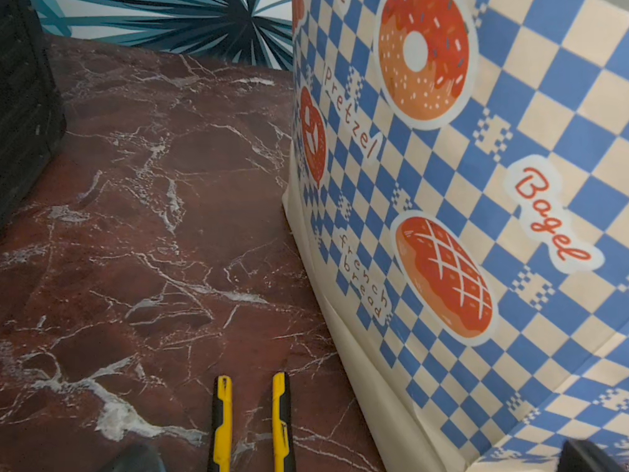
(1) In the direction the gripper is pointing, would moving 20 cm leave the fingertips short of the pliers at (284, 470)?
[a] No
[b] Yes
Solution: [a] No
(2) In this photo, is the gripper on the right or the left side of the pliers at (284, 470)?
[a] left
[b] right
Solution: [b] right
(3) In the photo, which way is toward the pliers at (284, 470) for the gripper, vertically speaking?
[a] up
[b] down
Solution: [b] down
